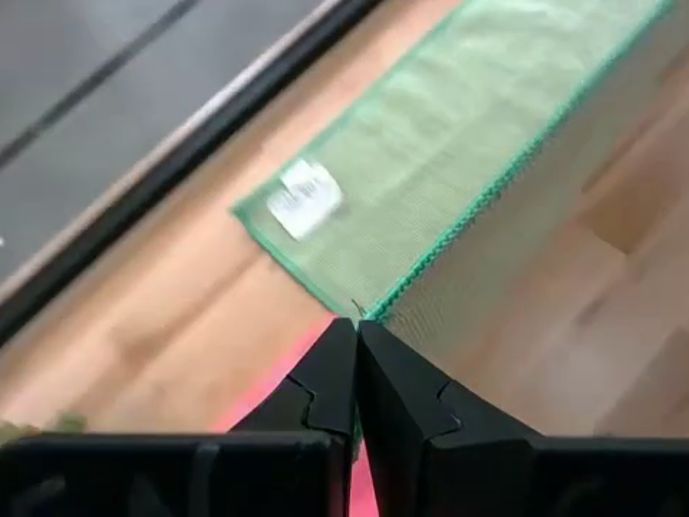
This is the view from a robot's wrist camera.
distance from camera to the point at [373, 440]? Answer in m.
about 0.086 m
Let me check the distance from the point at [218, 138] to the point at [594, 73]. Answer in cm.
about 28.5 cm
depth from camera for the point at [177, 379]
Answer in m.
about 0.305 m
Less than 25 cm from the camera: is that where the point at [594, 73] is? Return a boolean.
false
